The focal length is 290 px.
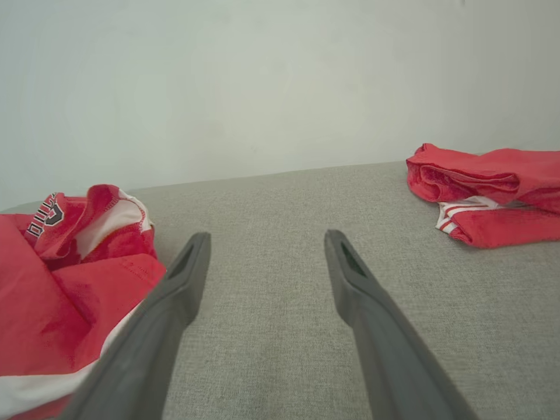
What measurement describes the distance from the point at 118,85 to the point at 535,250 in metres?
0.71

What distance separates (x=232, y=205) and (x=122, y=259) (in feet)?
0.57

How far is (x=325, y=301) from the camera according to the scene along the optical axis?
21.5cm

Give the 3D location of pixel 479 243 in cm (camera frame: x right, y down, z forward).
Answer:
(16.5, 2.8, 23.3)

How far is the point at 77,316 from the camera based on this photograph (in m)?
0.20

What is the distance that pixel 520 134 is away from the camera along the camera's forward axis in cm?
54.2

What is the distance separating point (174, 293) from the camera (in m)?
0.08

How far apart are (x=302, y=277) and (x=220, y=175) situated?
0.46 metres

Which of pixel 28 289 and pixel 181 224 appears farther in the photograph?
pixel 181 224

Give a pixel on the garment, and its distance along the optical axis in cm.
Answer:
(10, 304), 18.5 cm

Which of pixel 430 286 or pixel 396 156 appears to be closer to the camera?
pixel 430 286

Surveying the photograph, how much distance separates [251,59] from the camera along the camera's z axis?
0.54m

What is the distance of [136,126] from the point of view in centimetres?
62.8

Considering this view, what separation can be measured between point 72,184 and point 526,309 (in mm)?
878

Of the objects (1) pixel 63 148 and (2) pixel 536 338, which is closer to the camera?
(2) pixel 536 338

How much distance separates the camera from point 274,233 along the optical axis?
29.9 cm

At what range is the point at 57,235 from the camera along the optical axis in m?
0.22

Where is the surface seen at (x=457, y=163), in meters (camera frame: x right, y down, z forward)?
(0.196, -0.052, 0.319)
